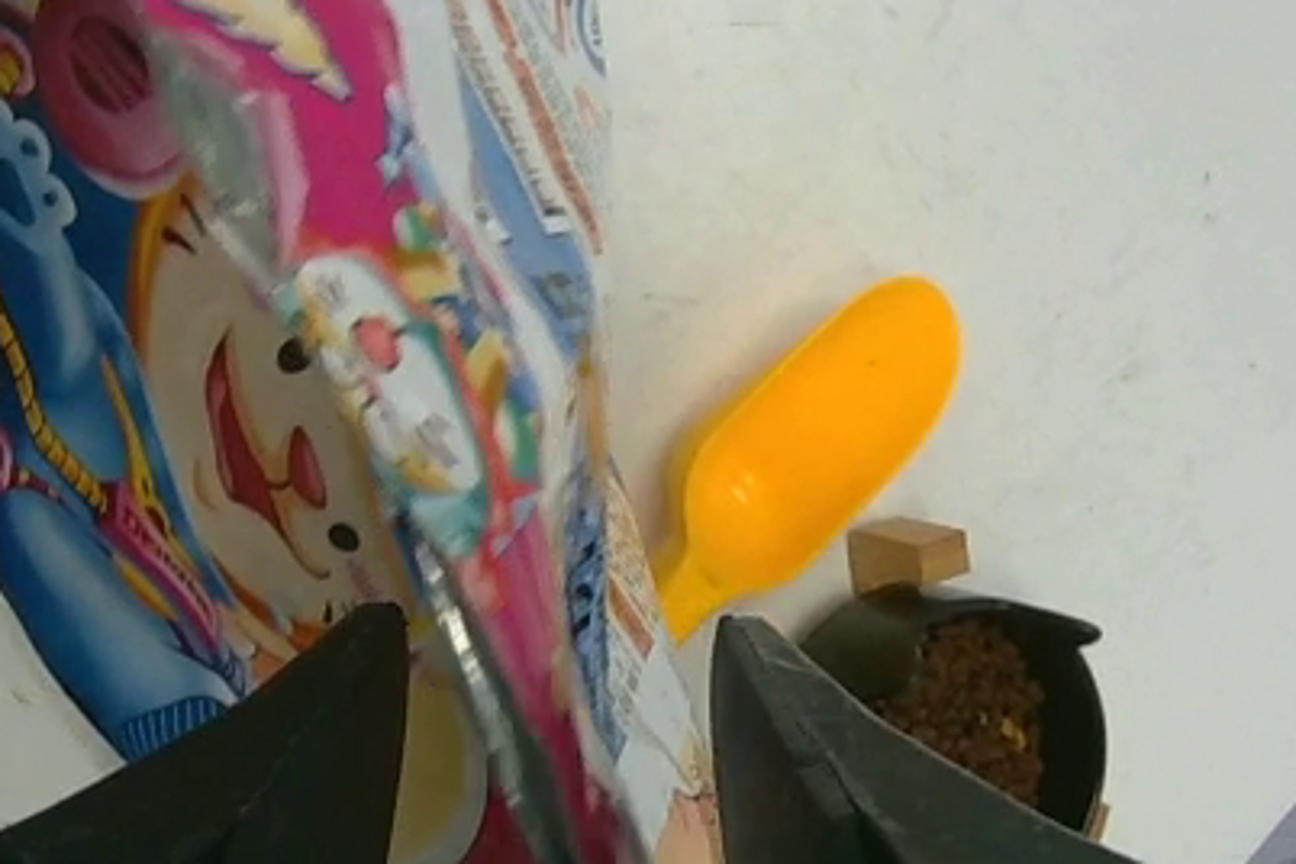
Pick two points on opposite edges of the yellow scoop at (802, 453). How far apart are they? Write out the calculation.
True span: about 6.2 cm
Edge pixels: (745, 379), (853, 520)
Apparent span = sqrt((853 - 745)^2 + (520 - 379)^2) = 178 px
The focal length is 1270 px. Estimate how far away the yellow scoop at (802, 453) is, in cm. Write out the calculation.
Distance = focal length * true span / apparent span = 1270 * 6.2 / 178 = 44.2 cm
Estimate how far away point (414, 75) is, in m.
0.124
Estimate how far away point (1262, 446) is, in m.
0.567
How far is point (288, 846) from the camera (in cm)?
8.8
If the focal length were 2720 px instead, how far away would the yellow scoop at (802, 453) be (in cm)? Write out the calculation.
Distance = focal length * true span / apparent span = 2720 * 6.2 / 178 = 94.7 cm
